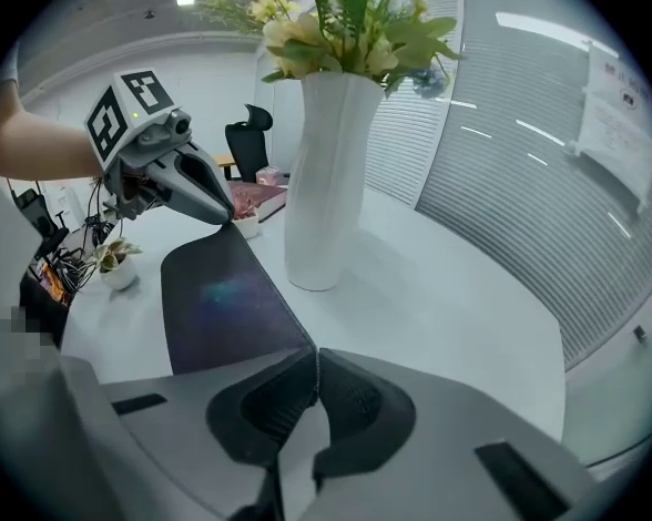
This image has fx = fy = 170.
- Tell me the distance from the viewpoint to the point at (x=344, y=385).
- 0.076m, roughly.
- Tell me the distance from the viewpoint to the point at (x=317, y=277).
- 0.213m, roughly.
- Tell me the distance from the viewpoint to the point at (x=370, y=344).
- 0.182m, roughly.
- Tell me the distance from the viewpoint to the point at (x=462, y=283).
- 0.302m, roughly.
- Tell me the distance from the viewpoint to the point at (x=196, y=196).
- 0.137m, roughly.
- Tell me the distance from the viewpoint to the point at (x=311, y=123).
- 0.122m, roughly.
